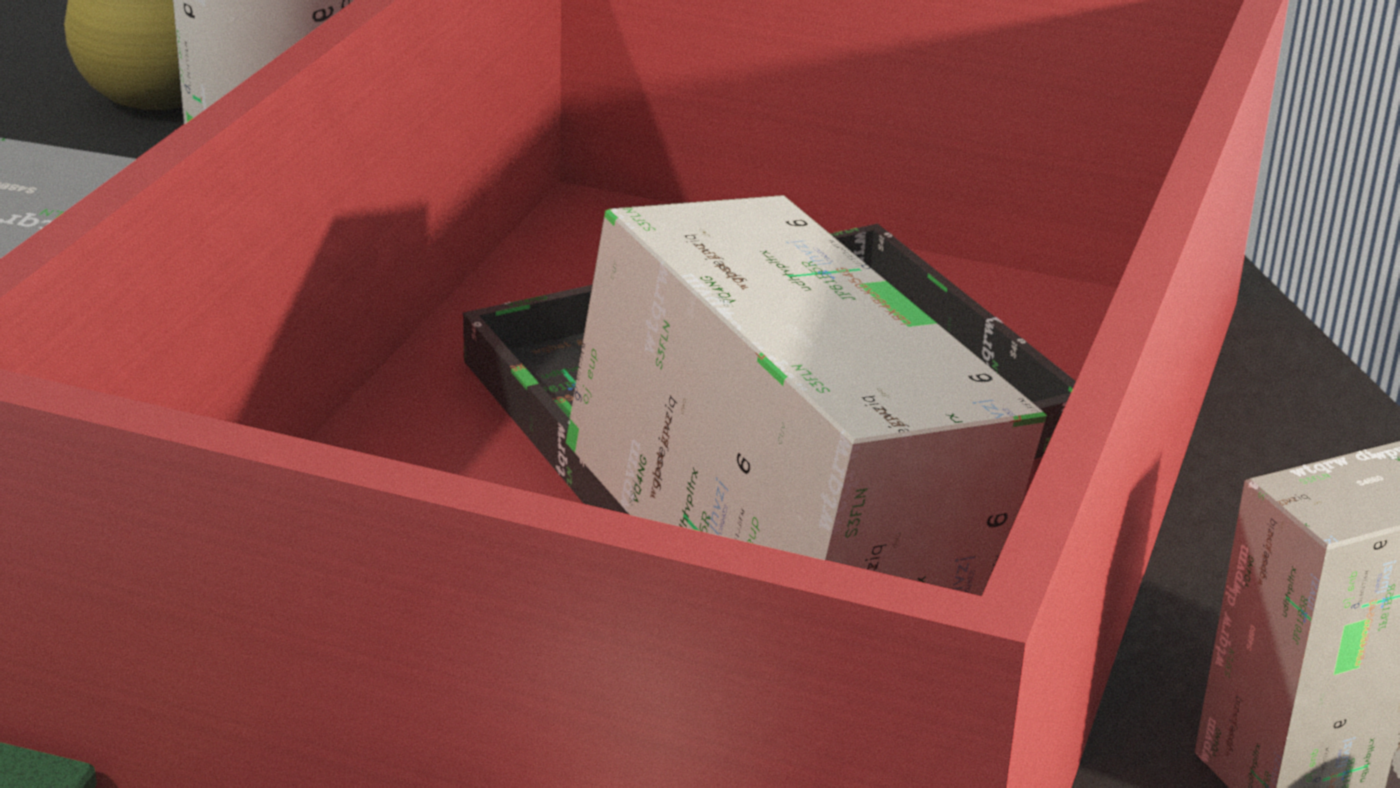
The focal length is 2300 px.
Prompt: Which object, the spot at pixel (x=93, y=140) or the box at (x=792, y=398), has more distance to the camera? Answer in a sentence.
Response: The spot at pixel (x=93, y=140) is farther.

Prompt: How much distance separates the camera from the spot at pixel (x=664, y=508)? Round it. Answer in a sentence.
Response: The camera is 0.62 m from the spot at pixel (x=664, y=508).

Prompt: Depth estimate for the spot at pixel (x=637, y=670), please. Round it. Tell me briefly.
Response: 0.46 m, roughly.

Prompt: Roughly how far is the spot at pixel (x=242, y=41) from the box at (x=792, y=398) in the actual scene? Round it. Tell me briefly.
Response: About 0.27 m apart.

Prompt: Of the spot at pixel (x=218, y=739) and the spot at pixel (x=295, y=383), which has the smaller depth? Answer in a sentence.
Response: The spot at pixel (x=218, y=739) sits closer.

